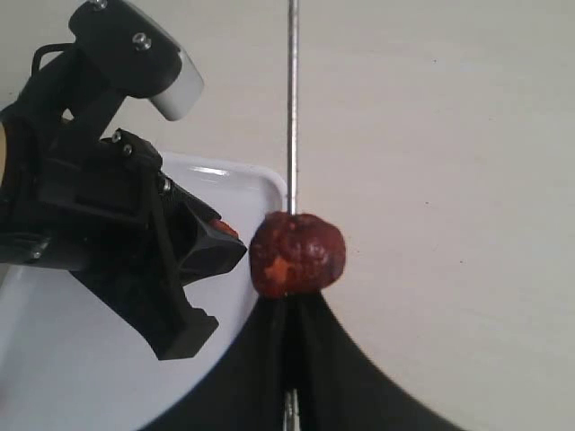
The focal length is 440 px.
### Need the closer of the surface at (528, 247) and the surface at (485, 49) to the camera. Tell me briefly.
The surface at (528, 247) is closer to the camera.

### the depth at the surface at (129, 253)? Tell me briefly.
The surface at (129, 253) sits about 17.9 cm away.

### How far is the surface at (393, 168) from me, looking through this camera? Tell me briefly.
Roughly 28.7 cm from the viewpoint.

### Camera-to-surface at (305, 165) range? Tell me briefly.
I'd say 30.2 cm.

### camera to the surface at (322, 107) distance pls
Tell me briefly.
It's roughly 31.5 cm from the lens.

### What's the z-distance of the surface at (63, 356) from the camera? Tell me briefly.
About 29.3 cm.

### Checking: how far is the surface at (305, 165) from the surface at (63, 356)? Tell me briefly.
The distance is about 20.4 cm.

